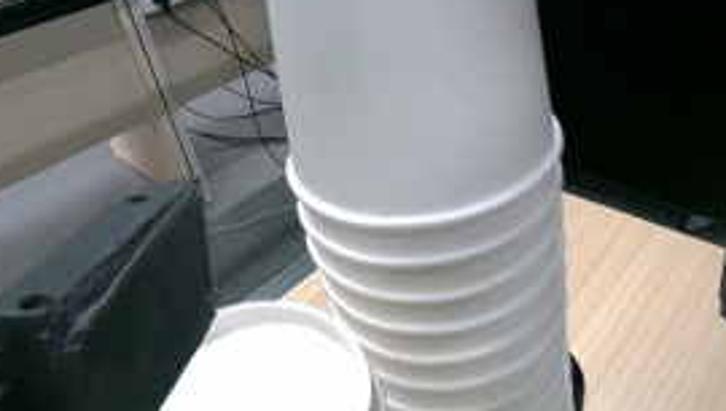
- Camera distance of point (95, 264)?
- 2.9 inches
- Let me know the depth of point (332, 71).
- 5.7 inches
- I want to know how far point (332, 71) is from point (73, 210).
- 77.0 inches
